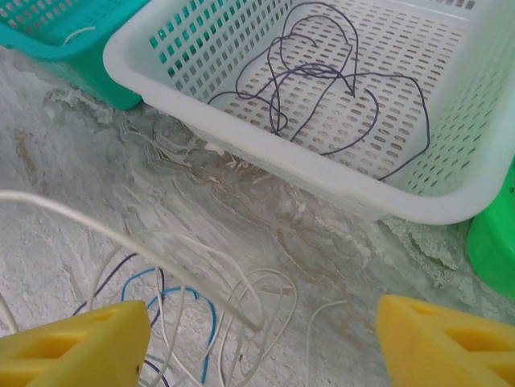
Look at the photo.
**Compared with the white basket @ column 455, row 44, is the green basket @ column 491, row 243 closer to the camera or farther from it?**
Closer

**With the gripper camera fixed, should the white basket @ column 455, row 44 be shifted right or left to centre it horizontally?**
Left

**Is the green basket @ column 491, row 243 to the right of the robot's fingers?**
Yes

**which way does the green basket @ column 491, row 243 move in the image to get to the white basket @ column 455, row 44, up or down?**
Up

